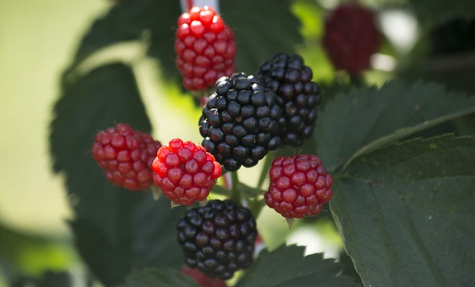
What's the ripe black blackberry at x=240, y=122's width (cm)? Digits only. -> 2.1
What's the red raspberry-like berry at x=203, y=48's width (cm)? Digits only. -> 1.8
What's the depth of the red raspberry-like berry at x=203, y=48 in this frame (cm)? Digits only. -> 32.5
